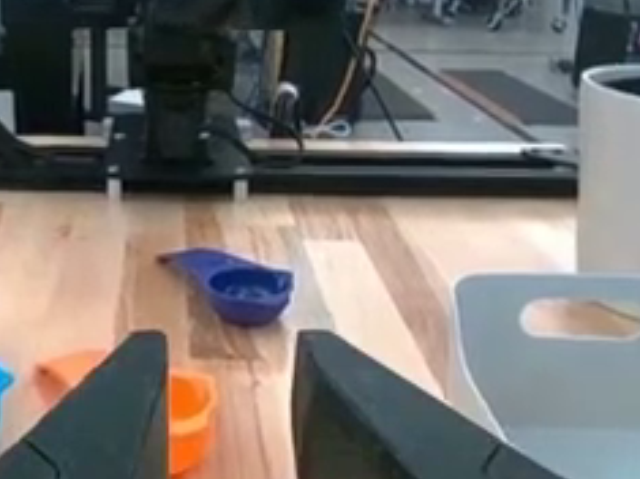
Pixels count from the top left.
[request] Please report the distance between the lens and pixel (260, 284).
[reply] 21.9 inches
[request] Which object lies further away from the lens, pixel (554, 14) or pixel (208, 227)?
[reply] Pixel (554, 14)
[request] Which one is more in the foreground, pixel (194, 292) or pixel (227, 104)?
[reply] Pixel (194, 292)
[request] Distance of pixel (330, 319) from the lens?
[reply] 21.4 inches
[request] How far does the camera sit from pixel (600, 398)?
[reply] 17.8 inches
[request] Pixel (260, 284) and pixel (600, 398): distance?
[reply] 8.0 inches
[request] Measure how far pixel (194, 292) and pixel (227, 104) are from each other.
[reply] 11.6 inches
